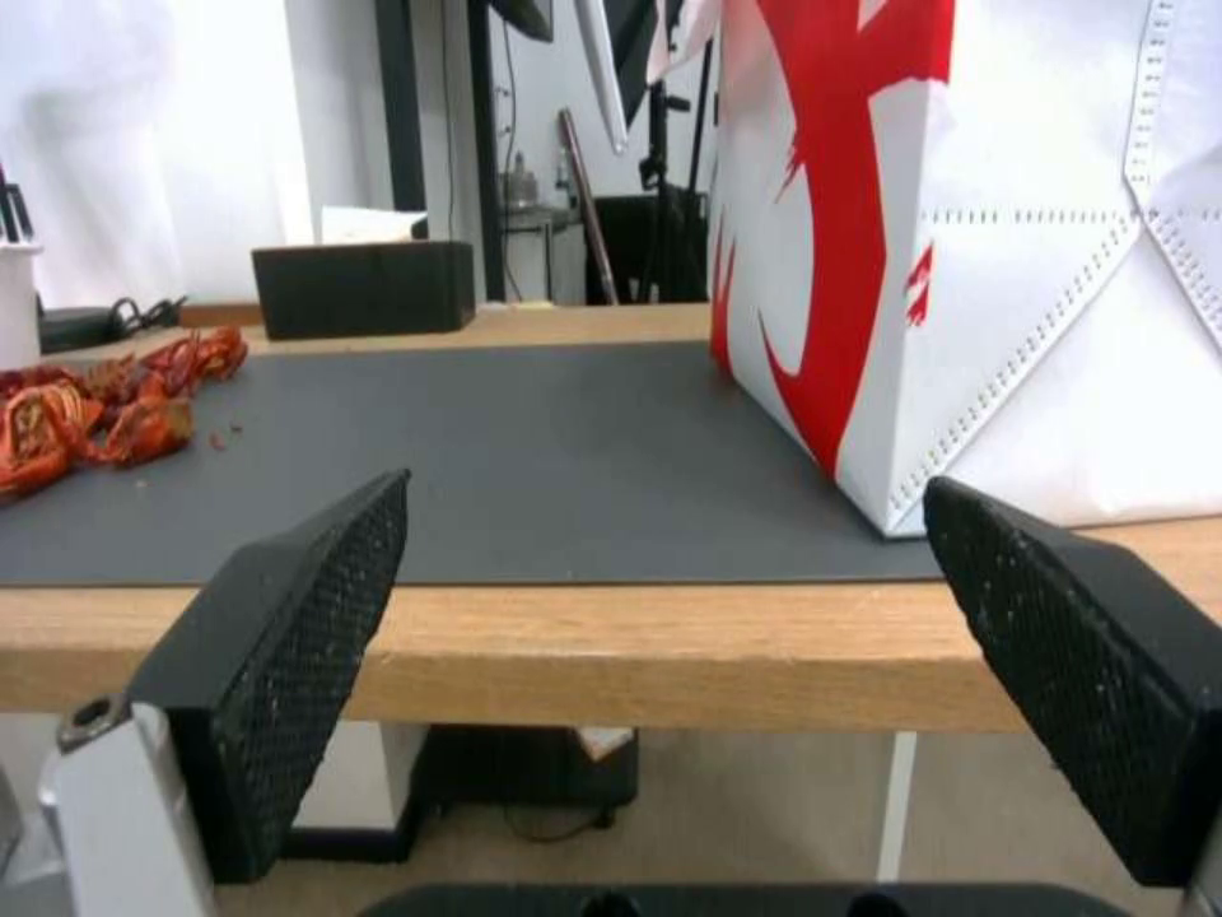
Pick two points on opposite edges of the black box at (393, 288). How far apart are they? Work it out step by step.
Physical size: about 23.7 cm
Opposite edges: (259, 294), (473, 285)
Apparent size = sqrt((473 - 259)^2 + (294 - 285)^2) = 214 px
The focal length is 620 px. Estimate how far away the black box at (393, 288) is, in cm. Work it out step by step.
Depth = focal length * physical size / apparent size = 620 * 23.7 / 214 = 68.7 cm
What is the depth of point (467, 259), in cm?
74.8
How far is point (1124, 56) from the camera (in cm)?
20.8
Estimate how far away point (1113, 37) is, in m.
0.206
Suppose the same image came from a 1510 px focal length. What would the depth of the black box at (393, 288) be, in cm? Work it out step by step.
Depth = focal length * physical size / apparent size = 1510 * 23.7 / 214 = 167.2 cm
